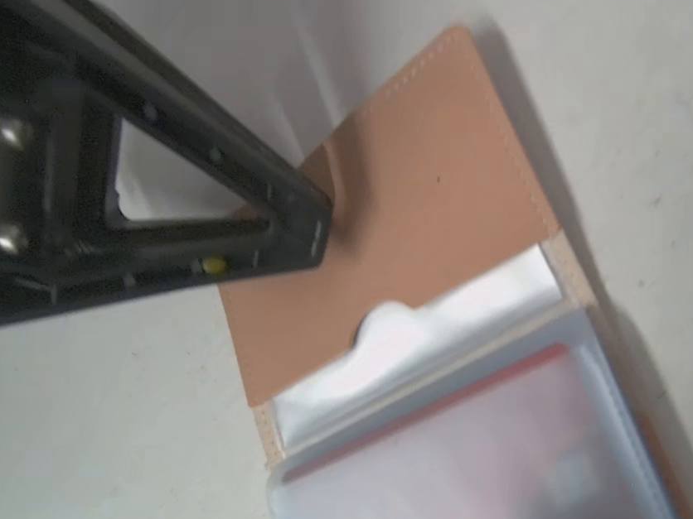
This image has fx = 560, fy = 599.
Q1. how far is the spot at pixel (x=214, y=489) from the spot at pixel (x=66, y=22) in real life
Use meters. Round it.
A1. 0.13

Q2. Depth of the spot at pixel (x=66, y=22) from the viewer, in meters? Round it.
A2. 0.12

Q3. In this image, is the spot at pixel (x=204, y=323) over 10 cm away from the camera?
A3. yes

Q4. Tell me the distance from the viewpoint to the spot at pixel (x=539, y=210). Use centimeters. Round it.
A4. 14

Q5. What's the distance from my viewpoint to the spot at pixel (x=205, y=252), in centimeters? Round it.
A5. 14

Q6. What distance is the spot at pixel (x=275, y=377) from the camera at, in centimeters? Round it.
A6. 16

